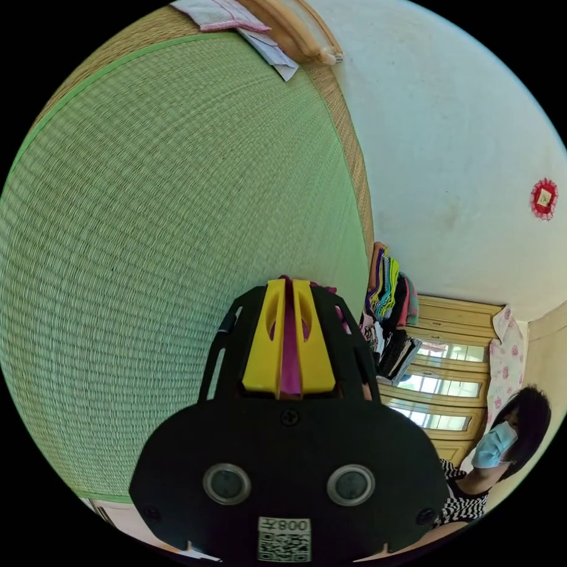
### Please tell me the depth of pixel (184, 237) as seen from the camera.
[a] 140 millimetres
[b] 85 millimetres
a

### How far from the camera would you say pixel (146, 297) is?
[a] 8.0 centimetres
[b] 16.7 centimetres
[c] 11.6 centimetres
c

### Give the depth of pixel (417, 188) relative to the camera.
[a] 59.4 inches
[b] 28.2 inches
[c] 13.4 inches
b

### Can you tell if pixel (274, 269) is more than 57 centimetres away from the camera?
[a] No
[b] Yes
a

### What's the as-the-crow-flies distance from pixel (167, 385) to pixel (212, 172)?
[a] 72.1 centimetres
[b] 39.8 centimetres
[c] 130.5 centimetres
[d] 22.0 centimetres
d

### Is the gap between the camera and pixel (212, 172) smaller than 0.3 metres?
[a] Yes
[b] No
a

